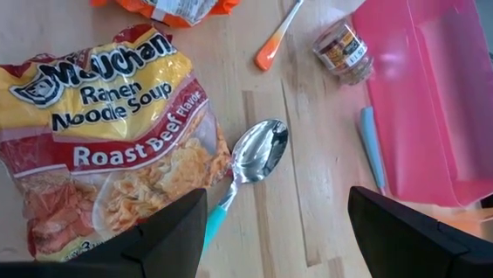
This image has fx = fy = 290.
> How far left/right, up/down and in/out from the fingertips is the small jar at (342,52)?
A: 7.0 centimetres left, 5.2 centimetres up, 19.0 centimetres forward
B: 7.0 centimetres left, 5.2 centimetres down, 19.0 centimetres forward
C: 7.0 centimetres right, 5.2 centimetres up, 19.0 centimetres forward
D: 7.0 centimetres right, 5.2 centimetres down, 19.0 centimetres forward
C: 7.0 centimetres right, 5.2 centimetres up, 19.0 centimetres forward
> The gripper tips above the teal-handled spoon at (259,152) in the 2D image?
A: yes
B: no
B: no
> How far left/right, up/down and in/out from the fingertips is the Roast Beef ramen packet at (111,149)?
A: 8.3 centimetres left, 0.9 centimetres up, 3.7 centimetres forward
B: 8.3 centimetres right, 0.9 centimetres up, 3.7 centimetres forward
A: 8.3 centimetres left, 0.9 centimetres up, 3.7 centimetres forward
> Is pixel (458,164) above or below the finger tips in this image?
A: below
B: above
B: above
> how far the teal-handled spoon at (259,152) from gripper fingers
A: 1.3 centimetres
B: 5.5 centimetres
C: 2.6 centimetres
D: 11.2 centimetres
D: 11.2 centimetres
